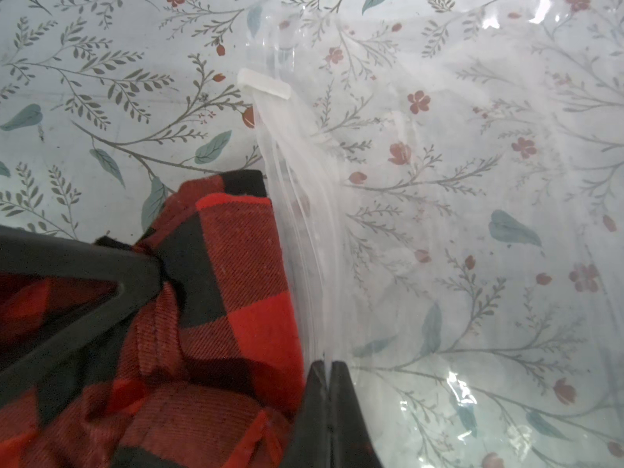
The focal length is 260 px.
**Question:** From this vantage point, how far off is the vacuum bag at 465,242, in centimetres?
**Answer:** The vacuum bag at 465,242 sits about 15.5 cm away.

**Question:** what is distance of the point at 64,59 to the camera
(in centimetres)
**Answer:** The camera is 22.0 cm from the point at 64,59.

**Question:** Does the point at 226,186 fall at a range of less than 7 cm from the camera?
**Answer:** No

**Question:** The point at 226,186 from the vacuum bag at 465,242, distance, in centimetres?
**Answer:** Straight line: 14.0 cm.

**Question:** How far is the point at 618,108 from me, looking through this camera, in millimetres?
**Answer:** Looks like 163 mm.

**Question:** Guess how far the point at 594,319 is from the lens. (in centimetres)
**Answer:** 13.8 cm, roughly.

